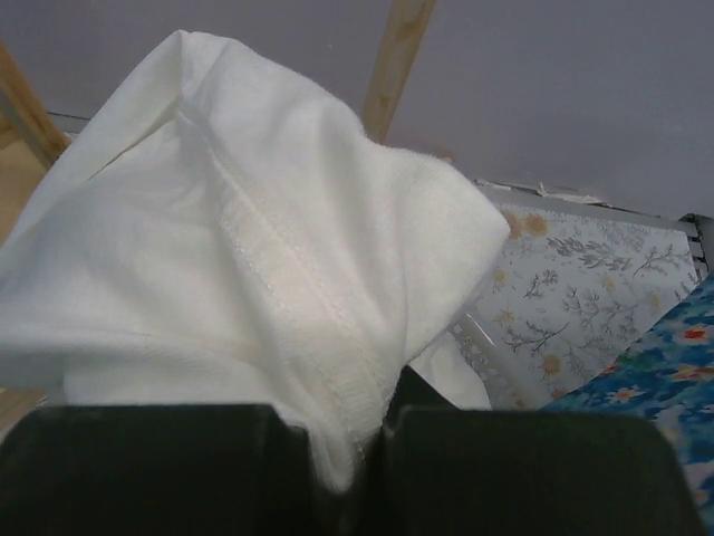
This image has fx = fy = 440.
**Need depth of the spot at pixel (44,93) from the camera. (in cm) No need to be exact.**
43

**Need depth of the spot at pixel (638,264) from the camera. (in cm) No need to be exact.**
52

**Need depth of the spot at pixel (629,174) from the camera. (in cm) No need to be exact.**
52

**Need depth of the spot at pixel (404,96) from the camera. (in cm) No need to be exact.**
42

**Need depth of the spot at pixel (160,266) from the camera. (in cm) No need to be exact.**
9

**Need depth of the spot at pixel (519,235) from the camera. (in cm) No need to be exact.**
51

